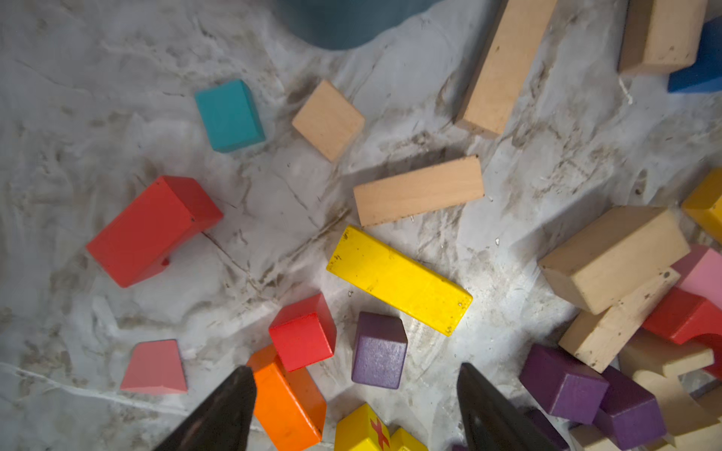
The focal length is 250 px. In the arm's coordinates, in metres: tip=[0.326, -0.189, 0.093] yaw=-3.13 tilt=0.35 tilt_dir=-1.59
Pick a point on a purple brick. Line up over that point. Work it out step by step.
Purple brick: at (379, 354)
Where the gripper would land: (356, 297)
Gap right in the picture ≈ 0.014 m
Gap up in the picture ≈ -0.023 m
Picture right, in the arm's axes = (cos(yaw), sin(yaw)) = (cos(-3.13), sin(-3.13)) = (-1.000, -0.012)
Picture up, in the arm's axes = (-sin(yaw), cos(yaw)) = (0.012, -1.000)
Move = gap right * picture right + gap up * picture up = 0.014 * (-1.000, -0.012) + (-0.023) * (0.012, -1.000) = (-0.014, 0.023) m
Goal = tip + move = (0.326, -0.189) + (-0.014, 0.023) = (0.312, -0.166) m
Length of the move = sqrt((-0.014)^2 + 0.023^2) = 0.027 m
Lined up before the move (within 0.02 m)? 0.027 >= 0.02, so no
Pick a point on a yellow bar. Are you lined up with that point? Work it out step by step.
Yellow bar: at (364, 262)
Where the gripper would land: (356, 297)
Gap right in the picture ≈ 0.005 m
Gap up in the picture ≈ 0.027 m
Picture right, in the arm's axes = (cos(yaw), sin(yaw)) = (cos(-3.13), sin(-3.13)) = (-1.000, -0.012)
Picture up, in the arm's axes = (-sin(yaw), cos(yaw)) = (0.012, -1.000)
Move = gap right * picture right + gap up * picture up = 0.005 * (-1.000, -0.012) + 0.027 * (0.012, -1.000) = (-0.005, -0.027) m
Goal = tip + move = (0.326, -0.189) + (-0.005, -0.027) = (0.321, -0.216) m
Length of the move = sqrt((-0.005)^2 + (-0.027)^2) = 0.027 m
Lined up (within 0.02 m)? 0.027 >= 0.02, so no
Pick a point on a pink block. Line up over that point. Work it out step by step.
Pink block: at (154, 373)
Where the gripper would land: (356, 297)
Gap right in the picture ≈ -0.138 m
Gap up in the picture ≈ -0.047 m
Picture right, in the arm's axes = (cos(yaw), sin(yaw)) = (cos(-3.13), sin(-3.13)) = (-1.000, -0.012)
Picture up, in the arm's axes = (-sin(yaw), cos(yaw)) = (0.012, -1.000)
Move = gap right * picture right + gap up * picture up = -0.138 * (-1.000, -0.012) + (-0.047) * (0.012, -1.000) = (0.137, 0.049) m
Goal = tip + move = (0.326, -0.189) + (0.137, 0.049) = (0.463, -0.140) m
Length of the move = sqrt(0.137^2 + 0.049^2) = 0.145 m
Lined up before the move (within 0.02 m)? 0.145 >= 0.02, so no
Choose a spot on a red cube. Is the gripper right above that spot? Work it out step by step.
Red cube: at (302, 329)
Where the gripper would land: (356, 297)
Gap right in the picture ≈ -0.031 m
Gap up in the picture ≈ -0.009 m
Picture right, in the arm's axes = (cos(yaw), sin(yaw)) = (cos(-3.13), sin(-3.13)) = (-1.000, -0.012)
Picture up, in the arm's axes = (-sin(yaw), cos(yaw)) = (0.012, -1.000)
Move = gap right * picture right + gap up * picture up = -0.031 * (-1.000, -0.012) + (-0.009) * (0.012, -1.000) = (0.031, 0.009) m
Goal = tip + move = (0.326, -0.189) + (0.031, 0.009) = (0.357, -0.180) m
Length of the move = sqrt(0.031^2 + 0.009^2) = 0.032 m
Lined up (within 0.02 m)? 0.032 >= 0.02, so no
